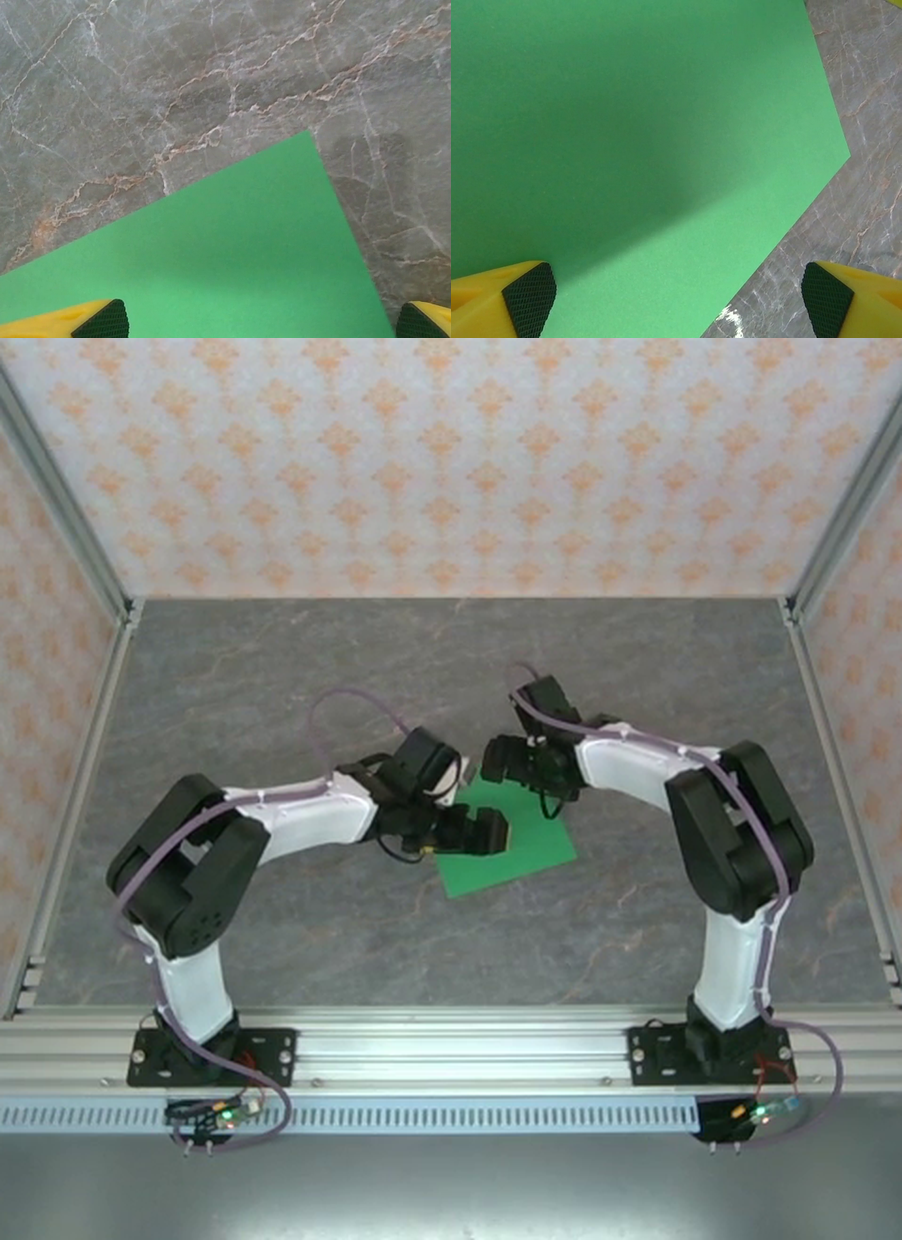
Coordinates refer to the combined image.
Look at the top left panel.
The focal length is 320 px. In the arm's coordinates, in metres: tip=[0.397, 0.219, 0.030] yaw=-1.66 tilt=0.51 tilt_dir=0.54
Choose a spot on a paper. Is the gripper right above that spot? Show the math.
Paper: at (242, 279)
Spot straight below the gripper: (273, 300)
Error right in the picture ≈ -0.011 m
Error up in the picture ≈ 0.006 m
Picture right, in the arm's axes = (cos(yaw), sin(yaw)) = (cos(-1.66), sin(-1.66)) = (-0.089, -0.996)
Picture up, in the arm's axes = (-sin(yaw), cos(yaw)) = (0.996, -0.089)
Move = error right × picture right + error up × picture up = -0.011 × (-0.089, -0.996) + 0.006 × (0.996, -0.089) = (0.007, 0.010) m
Target = tip + move = (0.397, 0.219) + (0.007, 0.010) = (0.404, 0.229) m
Distance to move = √(0.007² + 0.010²) = 0.012 m
Lined up (within 0.02 m)? 0.012 < 0.02, so yes
